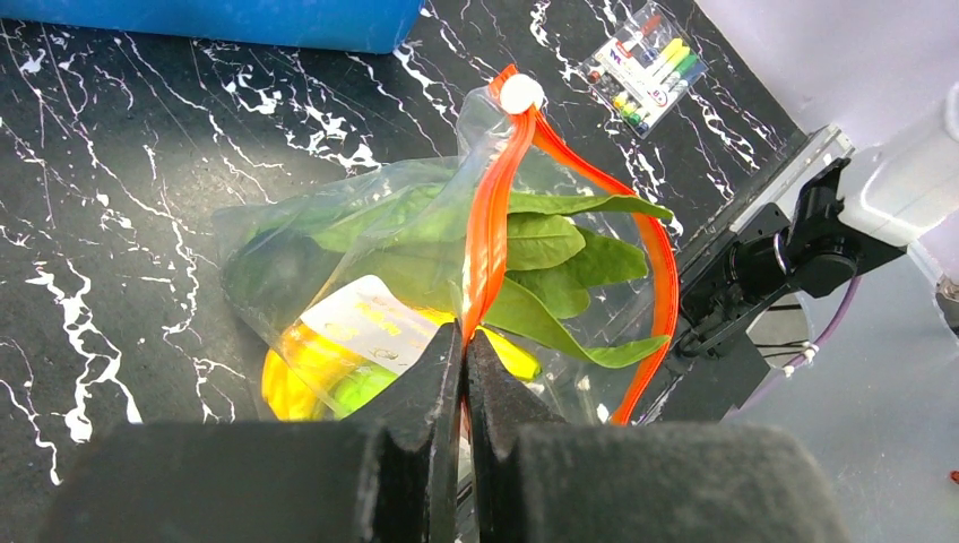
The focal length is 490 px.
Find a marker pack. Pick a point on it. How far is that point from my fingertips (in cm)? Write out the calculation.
Where the fingertips would meet: pixel (464, 338), depth ≈ 14.9 cm
Marker pack: pixel (644, 68), depth ≈ 52.8 cm
Ahead = object depth − fingertip depth = 52.8 − 14.9 = 37.9 cm
Right of the fingertips ≈ 19.1 cm
Down from the fingertips ≈ -24.5 cm
Total distance = √(ahead² + right² + down²) = √(37.9² + 19.1² + (-24.5)²) = 49.0 cm
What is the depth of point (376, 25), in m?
0.389
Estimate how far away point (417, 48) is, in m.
0.446
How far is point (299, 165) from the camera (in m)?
0.378
